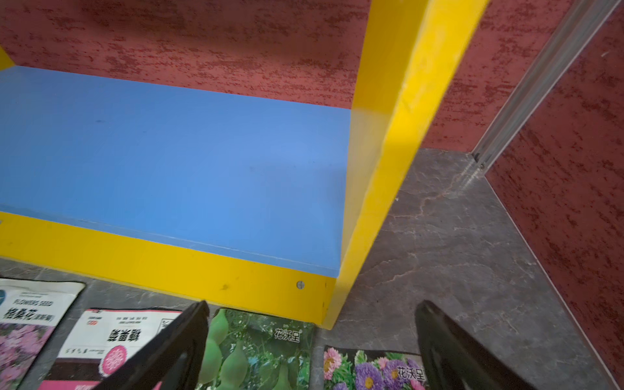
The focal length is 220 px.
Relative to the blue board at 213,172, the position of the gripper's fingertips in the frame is lower.
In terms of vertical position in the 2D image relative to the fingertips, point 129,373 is further down.
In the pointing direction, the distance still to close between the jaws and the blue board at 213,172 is 11.5 centimetres.
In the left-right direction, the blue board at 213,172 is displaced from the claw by 8.4 centimetres to the left.
